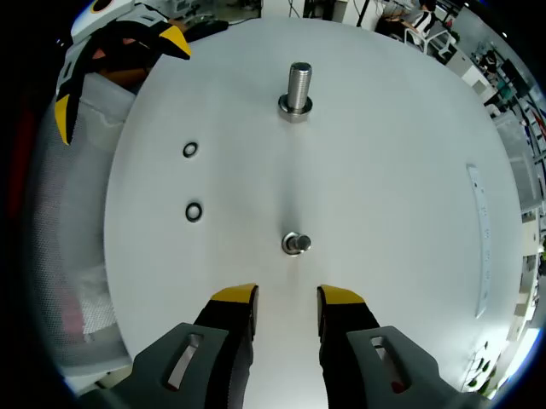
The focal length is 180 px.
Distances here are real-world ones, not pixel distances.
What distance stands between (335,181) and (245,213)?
0.089 metres

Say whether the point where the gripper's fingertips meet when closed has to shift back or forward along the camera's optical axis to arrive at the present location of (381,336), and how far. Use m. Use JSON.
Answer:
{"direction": "back", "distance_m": 0.075}

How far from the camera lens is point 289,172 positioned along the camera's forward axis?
165 mm

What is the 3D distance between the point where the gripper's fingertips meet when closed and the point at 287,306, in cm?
2.8

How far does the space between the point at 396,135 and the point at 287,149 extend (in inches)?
5.71

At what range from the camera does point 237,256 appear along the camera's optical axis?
149mm

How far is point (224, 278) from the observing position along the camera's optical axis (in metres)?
0.144

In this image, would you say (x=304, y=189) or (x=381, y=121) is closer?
(x=304, y=189)

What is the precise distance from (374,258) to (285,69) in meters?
0.260

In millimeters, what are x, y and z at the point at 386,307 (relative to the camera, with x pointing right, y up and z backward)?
(109, -101, -140)

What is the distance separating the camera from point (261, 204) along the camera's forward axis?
159mm

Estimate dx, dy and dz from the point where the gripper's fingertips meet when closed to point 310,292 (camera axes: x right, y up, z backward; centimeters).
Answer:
(2.3, -1.2, -1.8)

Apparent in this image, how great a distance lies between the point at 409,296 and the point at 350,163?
0.525ft

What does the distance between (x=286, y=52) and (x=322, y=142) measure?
0.191 metres

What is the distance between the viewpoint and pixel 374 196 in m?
0.163

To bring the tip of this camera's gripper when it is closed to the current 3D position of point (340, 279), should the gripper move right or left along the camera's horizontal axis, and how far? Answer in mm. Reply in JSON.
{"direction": "right", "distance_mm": 51}

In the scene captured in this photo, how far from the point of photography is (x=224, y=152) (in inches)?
6.65

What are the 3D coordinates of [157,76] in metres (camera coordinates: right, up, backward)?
(-0.222, 0.241, -0.206)

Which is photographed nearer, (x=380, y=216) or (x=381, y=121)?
(x=380, y=216)

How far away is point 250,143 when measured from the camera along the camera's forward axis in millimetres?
171

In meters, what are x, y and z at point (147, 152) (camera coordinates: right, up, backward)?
(-0.160, 0.067, -0.170)

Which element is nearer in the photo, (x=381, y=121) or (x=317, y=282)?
(x=317, y=282)

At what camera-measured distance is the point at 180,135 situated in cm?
17.4

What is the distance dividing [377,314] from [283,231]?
12.9cm

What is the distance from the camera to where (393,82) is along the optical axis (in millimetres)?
210
